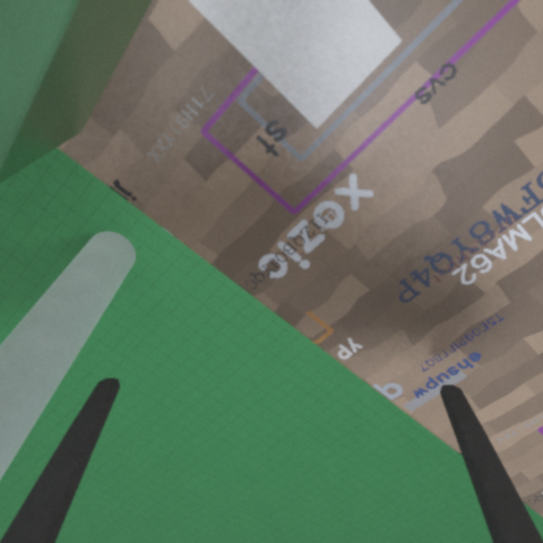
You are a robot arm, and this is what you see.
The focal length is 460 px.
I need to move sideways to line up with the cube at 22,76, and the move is 4.2 cm to the left.
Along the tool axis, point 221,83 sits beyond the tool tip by 2.0 cm.
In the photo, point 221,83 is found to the left of the gripper.
